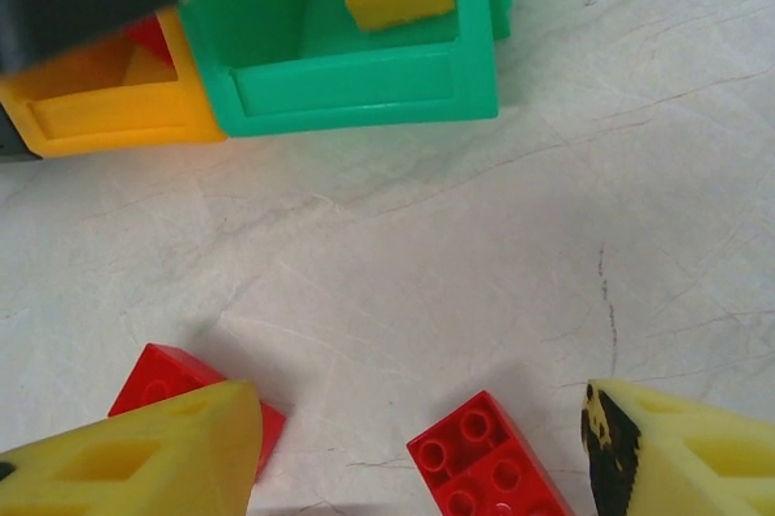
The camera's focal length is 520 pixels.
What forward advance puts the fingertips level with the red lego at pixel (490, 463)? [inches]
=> about 1.4 inches
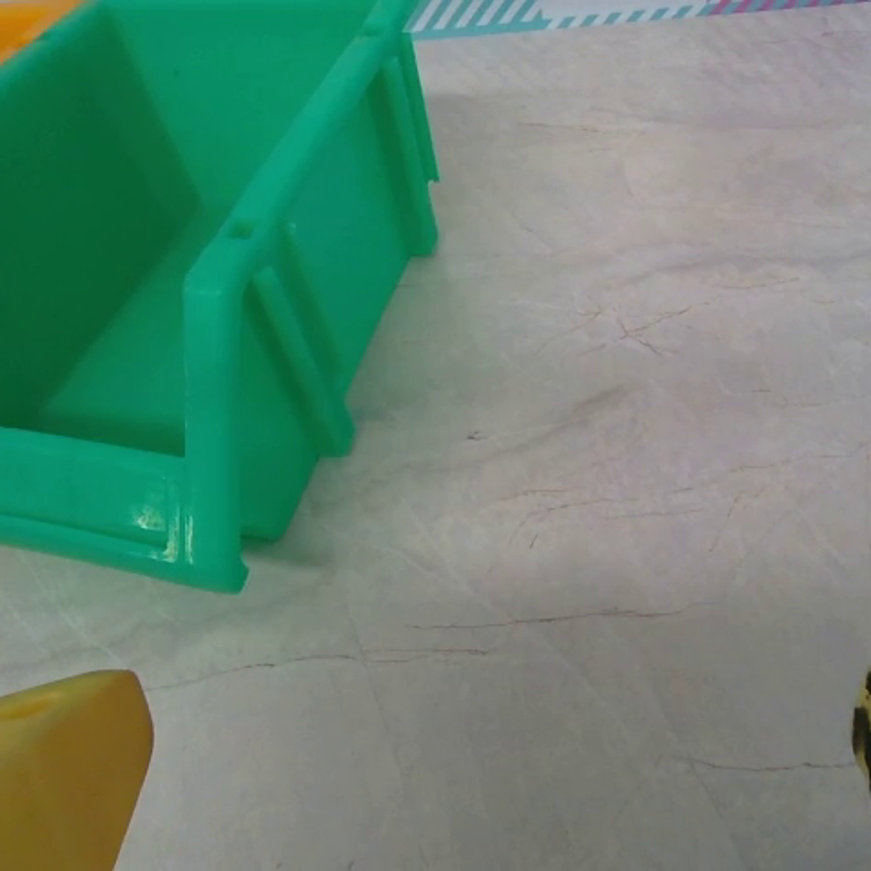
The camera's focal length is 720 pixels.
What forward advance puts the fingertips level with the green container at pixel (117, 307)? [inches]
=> about 7.1 inches
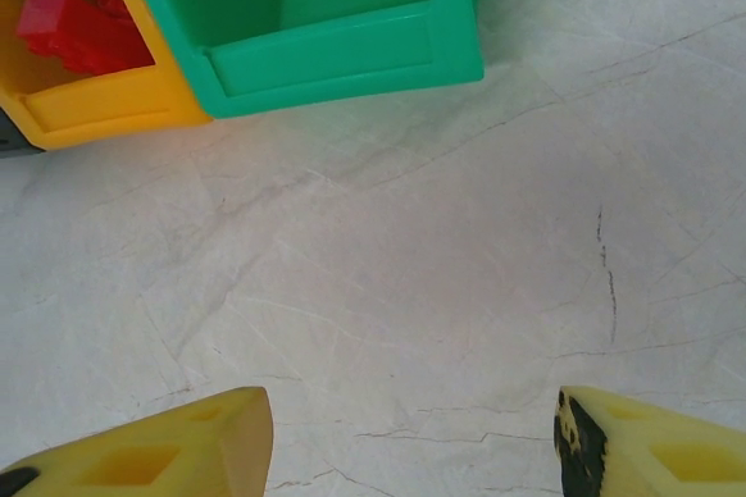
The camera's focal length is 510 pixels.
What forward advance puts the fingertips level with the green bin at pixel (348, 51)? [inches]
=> about 4.8 inches
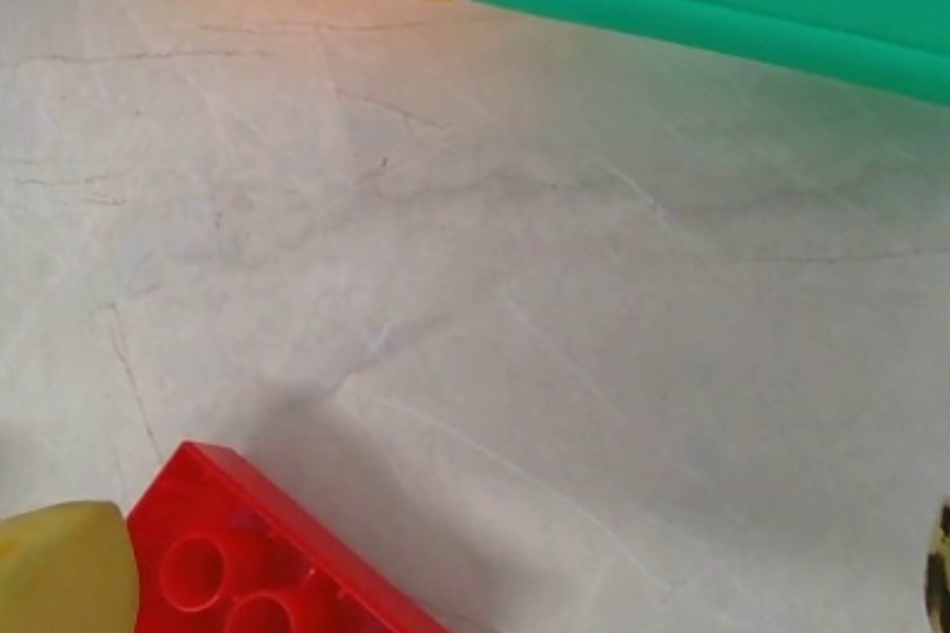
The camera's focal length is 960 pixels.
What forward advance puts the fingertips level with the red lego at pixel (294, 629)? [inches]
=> about 1.6 inches
